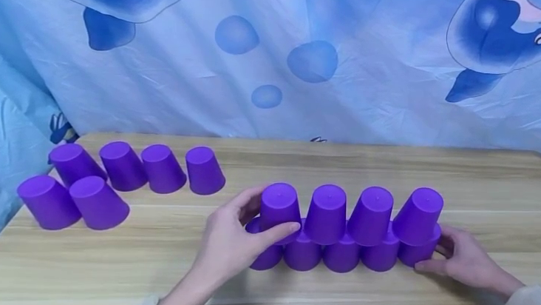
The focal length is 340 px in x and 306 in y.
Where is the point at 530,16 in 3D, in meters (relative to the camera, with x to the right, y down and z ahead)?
(0.391, -0.231, 0.439)

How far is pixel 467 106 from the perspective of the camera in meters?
0.573

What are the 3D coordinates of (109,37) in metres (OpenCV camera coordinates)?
(-0.245, -0.202, 0.602)

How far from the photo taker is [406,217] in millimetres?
454

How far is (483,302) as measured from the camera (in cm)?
47.0

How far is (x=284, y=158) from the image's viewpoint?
725 millimetres

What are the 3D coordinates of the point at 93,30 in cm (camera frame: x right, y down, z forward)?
(-26.8, -21.3, 60.1)

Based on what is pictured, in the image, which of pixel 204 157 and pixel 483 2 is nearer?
pixel 483 2

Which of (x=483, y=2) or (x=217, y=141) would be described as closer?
(x=483, y=2)

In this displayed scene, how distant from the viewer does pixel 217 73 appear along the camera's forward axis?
63.7cm

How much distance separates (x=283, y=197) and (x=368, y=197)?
108mm

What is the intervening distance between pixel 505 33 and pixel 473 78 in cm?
9.8

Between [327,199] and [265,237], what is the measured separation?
89 mm

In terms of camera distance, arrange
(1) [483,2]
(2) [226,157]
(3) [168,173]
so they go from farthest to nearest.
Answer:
(2) [226,157], (3) [168,173], (1) [483,2]

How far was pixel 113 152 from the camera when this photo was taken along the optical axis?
0.625m

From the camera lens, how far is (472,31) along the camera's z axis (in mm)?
474

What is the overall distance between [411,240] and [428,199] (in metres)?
0.082

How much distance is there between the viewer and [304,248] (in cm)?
49.9

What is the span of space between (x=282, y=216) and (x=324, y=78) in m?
0.279

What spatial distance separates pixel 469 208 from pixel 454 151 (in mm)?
173

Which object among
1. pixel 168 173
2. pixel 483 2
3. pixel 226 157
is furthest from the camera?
pixel 226 157

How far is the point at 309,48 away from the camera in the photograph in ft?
1.765

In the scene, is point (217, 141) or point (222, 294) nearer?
point (222, 294)
